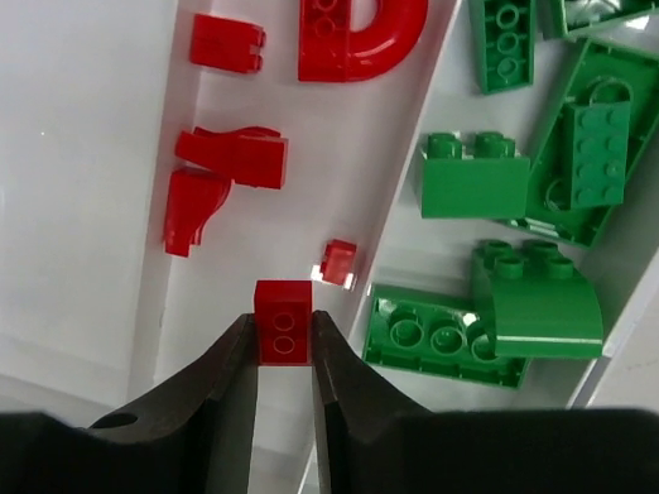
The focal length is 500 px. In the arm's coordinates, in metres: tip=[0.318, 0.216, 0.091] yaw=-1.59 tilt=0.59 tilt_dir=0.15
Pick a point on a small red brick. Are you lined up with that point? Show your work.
Small red brick: pixel (283, 319)
Spot straight below the gripper: (285, 323)
Offset right in the picture ≈ 0.001 m
Offset up in the picture ≈ 0.004 m
Picture right, in the arm's axes = (cos(yaw), sin(yaw)) = (cos(-1.59), sin(-1.59)) = (-0.019, -1.000)
Picture up, in the arm's axes = (-sin(yaw), cos(yaw)) = (1.000, -0.019)
Move = offset right * picture right + offset up * picture up = 0.001 * (-0.019, -1.000) + 0.004 * (1.000, -0.019) = (0.004, -0.001) m
Goal = tip + move = (0.318, 0.216) + (0.004, -0.001) = (0.322, 0.215) m
Distance to move = sqrt(0.004^2 + (-0.001)^2) = 0.004 m
Lined up (within 0.02 m)? 0.004 < 0.02, so yes
